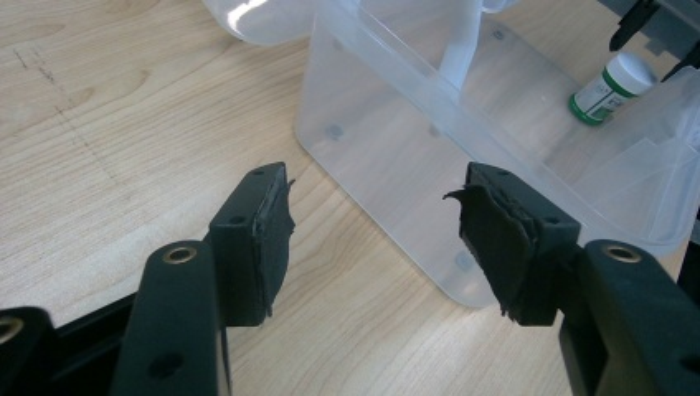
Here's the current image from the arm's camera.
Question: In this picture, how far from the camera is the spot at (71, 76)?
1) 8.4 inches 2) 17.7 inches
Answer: 1)

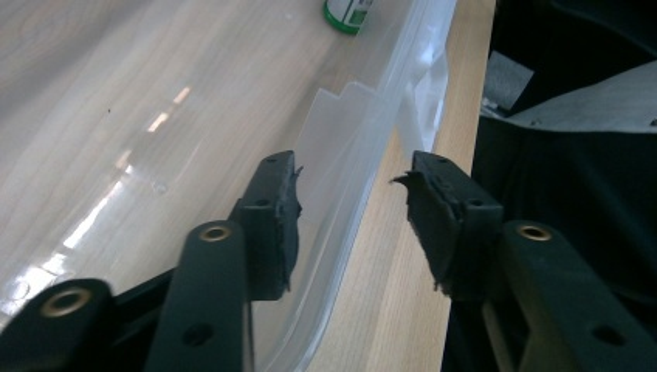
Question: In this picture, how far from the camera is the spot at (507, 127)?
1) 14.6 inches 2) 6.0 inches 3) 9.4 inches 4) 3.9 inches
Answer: 1)

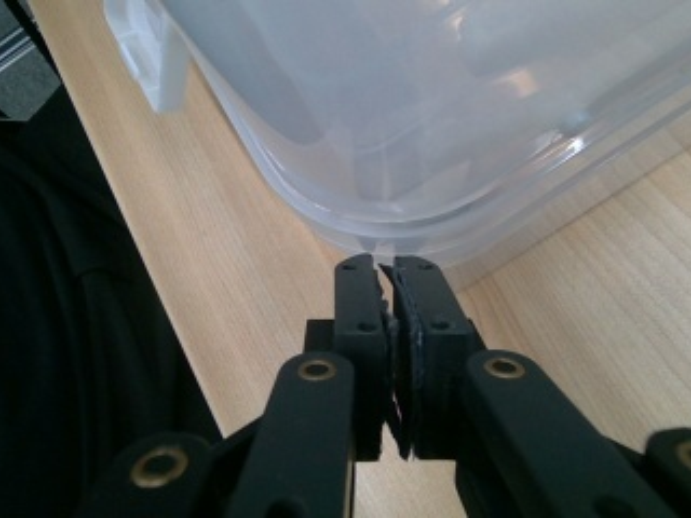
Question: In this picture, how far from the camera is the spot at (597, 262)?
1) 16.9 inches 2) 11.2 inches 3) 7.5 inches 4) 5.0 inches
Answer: 3)

